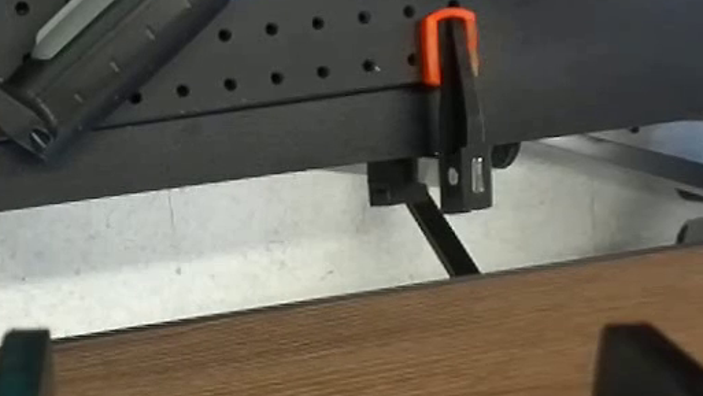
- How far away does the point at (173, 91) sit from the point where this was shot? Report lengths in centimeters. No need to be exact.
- about 58 cm
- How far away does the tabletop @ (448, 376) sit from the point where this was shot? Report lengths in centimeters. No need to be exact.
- about 73 cm
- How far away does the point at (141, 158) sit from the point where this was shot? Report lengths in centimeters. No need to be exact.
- about 59 cm
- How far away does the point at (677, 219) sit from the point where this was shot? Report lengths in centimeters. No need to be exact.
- about 175 cm
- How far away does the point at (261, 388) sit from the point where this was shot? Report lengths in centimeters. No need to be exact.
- about 68 cm
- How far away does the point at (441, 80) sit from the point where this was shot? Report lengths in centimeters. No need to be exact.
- about 63 cm
